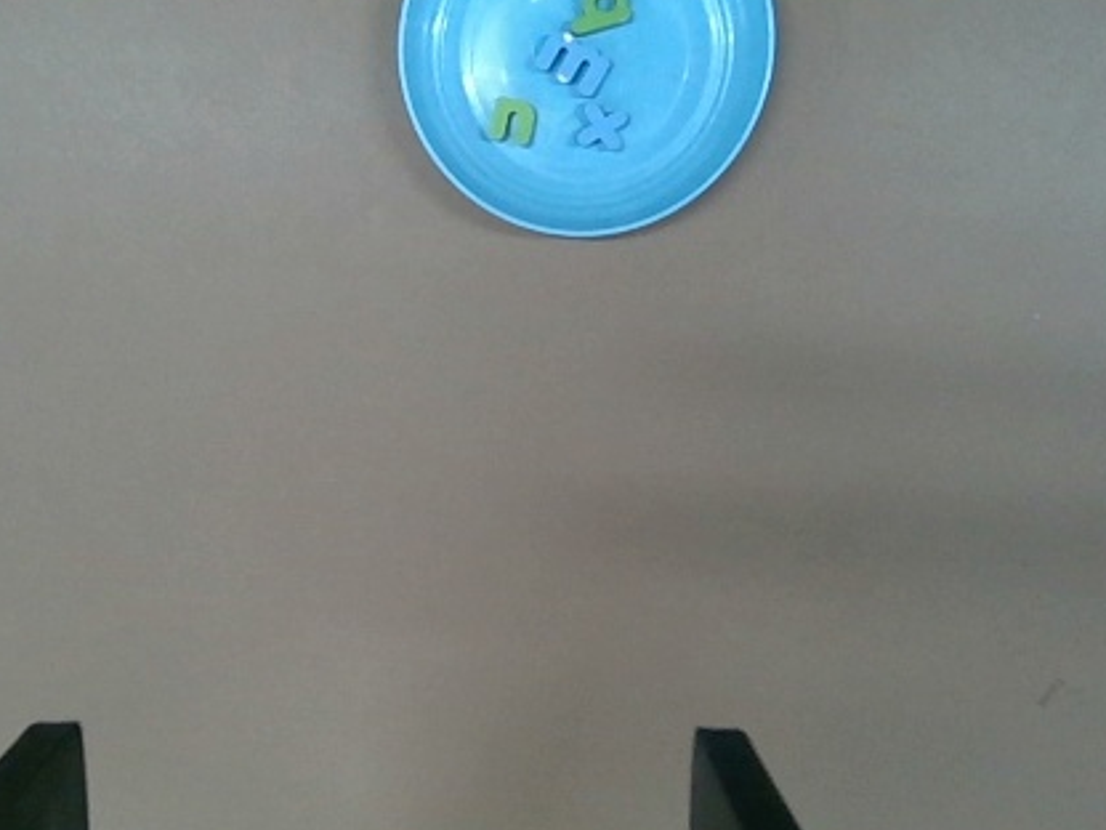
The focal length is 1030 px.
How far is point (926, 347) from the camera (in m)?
0.591
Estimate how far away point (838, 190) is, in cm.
57.7
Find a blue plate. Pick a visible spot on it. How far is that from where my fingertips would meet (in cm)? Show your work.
Where the fingertips would meet: at (387, 787), depth ≈ 16.4 cm
Blue plate: at (588, 6), depth ≈ 55.6 cm
Forward = object depth − fingertip depth = 55.6 − 16.4 = 39.2 cm
Right of the fingertips ≈ 8.4 cm
Down from the fingertips ≈ -27.3 cm
Straight-line distance = √(forward² + right² + down²) = √(39.2² + 8.4² + (-27.3)²) = 48.5 cm
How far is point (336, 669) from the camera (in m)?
0.646
